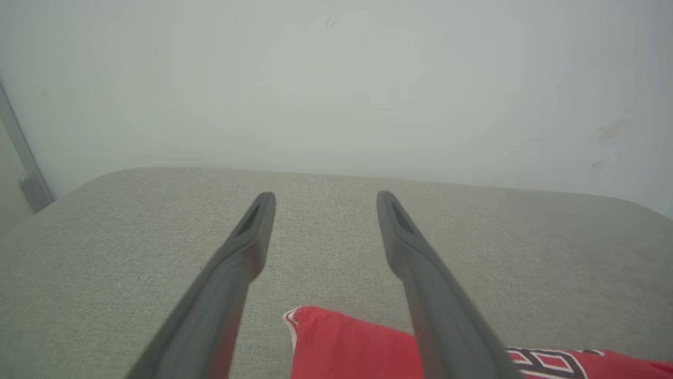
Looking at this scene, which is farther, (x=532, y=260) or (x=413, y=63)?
(x=413, y=63)

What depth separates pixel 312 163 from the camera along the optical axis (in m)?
0.627

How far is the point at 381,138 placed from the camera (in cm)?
60.7

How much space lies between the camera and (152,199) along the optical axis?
35.2 cm

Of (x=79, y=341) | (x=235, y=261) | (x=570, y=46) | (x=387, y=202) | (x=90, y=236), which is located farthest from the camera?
(x=570, y=46)

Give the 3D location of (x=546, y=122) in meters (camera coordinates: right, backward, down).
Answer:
(0.508, -0.607, -0.138)

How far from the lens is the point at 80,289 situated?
220 mm

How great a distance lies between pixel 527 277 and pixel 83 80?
858 millimetres

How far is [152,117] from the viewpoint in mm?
566

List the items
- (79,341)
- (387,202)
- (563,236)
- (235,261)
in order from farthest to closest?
(563,236) → (79,341) → (387,202) → (235,261)

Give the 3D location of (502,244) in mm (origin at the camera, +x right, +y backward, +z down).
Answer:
(214, -325, 84)

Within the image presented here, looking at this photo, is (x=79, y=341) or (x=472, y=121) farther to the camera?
(x=472, y=121)

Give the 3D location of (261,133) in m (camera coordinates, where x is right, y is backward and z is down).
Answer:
(-0.173, -0.590, -0.105)

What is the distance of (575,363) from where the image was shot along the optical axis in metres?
0.170

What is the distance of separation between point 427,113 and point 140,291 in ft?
1.919

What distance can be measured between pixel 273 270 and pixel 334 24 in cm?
46.7

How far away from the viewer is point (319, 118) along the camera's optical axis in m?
0.579

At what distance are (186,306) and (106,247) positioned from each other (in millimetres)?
298

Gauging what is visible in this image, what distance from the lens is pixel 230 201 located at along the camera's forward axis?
0.362 meters

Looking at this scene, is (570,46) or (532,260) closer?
(532,260)

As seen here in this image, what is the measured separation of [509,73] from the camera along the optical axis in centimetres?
55.4

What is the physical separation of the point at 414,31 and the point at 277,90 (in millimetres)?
302

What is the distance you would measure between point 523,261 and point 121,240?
463 millimetres
